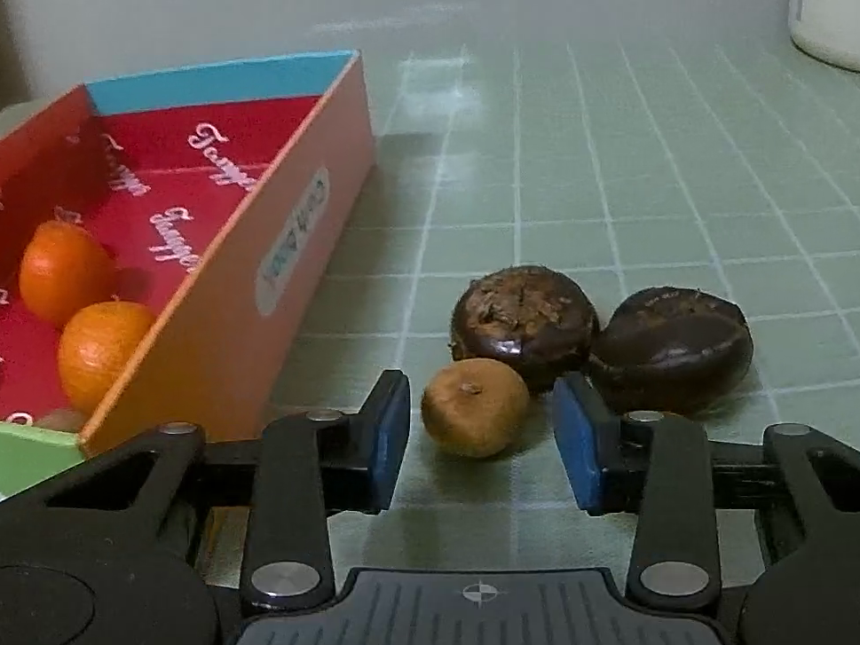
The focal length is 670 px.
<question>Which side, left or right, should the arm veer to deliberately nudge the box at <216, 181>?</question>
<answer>left</answer>
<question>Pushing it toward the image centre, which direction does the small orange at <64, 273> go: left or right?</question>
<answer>right</answer>
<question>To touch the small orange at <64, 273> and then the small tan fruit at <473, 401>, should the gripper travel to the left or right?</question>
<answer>right</answer>
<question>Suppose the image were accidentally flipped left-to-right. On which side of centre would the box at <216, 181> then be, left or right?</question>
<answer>right</answer>
